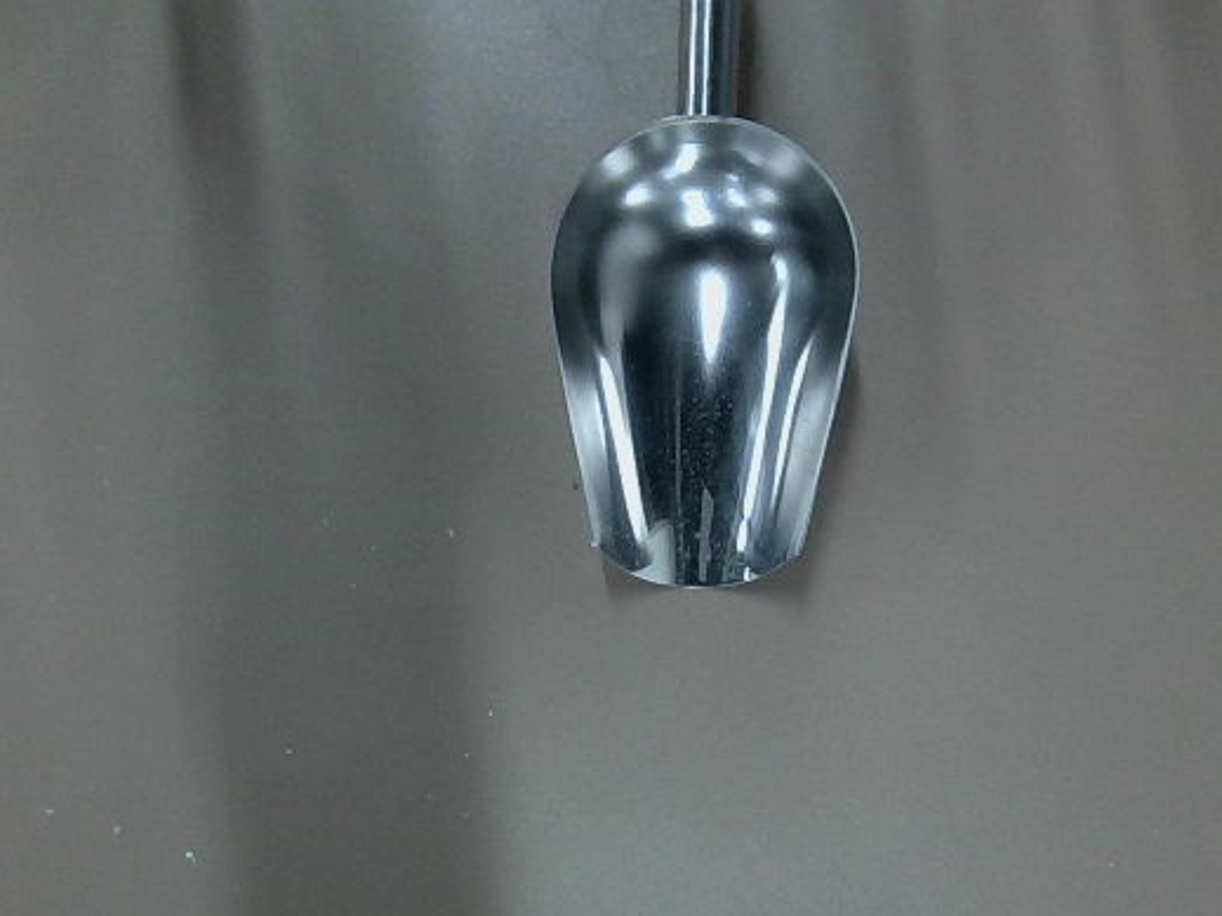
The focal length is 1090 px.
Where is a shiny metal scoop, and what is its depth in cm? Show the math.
Position in the image: (705, 276)
Edge pixels: (554, 293), (855, 293)
Size in pixels = 855 - 554 = 301 px
Physical size ≈ 9.4 cm
Distance = focal length * physical size / size in pixels = 1090 * 9.4 / 301 = 34.0 cm
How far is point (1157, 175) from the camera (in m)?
0.376
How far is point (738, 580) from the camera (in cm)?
35.8
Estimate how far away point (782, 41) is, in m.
0.378
